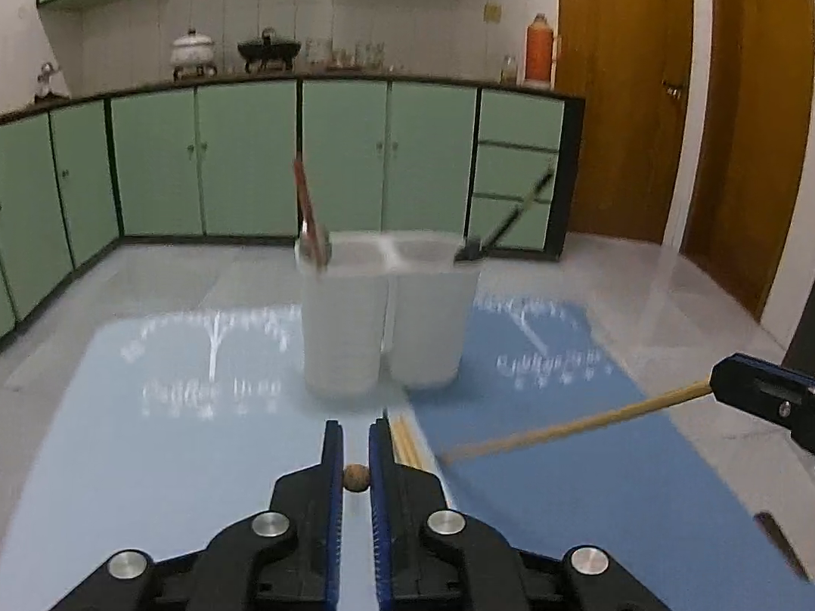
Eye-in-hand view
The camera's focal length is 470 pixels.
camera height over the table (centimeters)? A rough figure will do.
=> The camera is at 26 cm.
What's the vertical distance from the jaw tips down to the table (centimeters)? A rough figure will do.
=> The tips are 17 cm up.
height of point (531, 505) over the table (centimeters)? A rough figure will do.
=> It's 0 cm up.
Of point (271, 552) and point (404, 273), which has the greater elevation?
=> It's point (271, 552).
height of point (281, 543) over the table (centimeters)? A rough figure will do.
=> It's 19 cm up.
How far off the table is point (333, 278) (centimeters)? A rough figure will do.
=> It's 12 cm up.
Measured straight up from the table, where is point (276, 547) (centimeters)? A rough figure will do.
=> It's 19 cm up.
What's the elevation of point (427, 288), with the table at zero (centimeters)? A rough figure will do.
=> Its height is 10 cm.
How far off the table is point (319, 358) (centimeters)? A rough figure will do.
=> It's 4 cm up.
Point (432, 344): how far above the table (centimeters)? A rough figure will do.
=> Its height is 5 cm.
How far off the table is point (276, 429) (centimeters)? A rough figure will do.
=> Its height is 0 cm.
